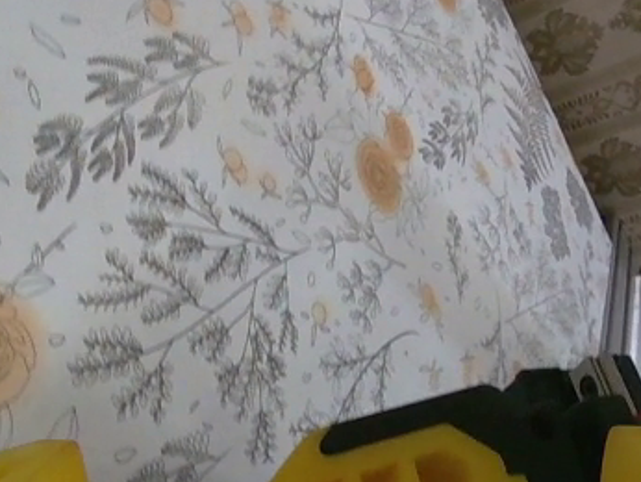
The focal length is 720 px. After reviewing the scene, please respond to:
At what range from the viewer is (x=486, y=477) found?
0.447ft

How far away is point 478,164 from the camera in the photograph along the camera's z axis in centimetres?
47.3

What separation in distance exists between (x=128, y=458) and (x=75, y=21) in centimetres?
13.3

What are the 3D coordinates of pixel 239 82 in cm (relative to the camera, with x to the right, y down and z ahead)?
(-3.2, -6.3, 28.5)

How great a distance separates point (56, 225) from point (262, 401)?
9.4 centimetres

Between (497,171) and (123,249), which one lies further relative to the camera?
(497,171)

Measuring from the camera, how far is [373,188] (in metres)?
0.350

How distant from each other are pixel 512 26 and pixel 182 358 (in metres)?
0.500

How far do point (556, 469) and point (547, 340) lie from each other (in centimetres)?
36.5

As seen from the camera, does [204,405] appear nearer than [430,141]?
Yes

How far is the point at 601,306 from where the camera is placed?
0.613 meters

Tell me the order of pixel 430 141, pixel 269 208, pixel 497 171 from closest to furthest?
pixel 269 208, pixel 430 141, pixel 497 171

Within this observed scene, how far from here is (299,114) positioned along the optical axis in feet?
1.033

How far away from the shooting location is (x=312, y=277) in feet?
0.956

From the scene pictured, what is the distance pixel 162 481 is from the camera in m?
0.208

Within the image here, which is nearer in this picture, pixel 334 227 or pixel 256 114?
pixel 256 114

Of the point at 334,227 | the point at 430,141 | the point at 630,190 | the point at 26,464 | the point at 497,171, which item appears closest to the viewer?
the point at 26,464

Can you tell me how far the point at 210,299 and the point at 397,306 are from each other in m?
0.122

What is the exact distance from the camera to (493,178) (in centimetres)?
48.8

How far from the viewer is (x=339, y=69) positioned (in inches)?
13.98

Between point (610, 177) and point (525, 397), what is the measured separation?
2.030ft

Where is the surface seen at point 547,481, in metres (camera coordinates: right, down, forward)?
(0.043, 0.045, 0.138)

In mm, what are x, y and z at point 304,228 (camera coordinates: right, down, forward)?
(-6, -5, 295)
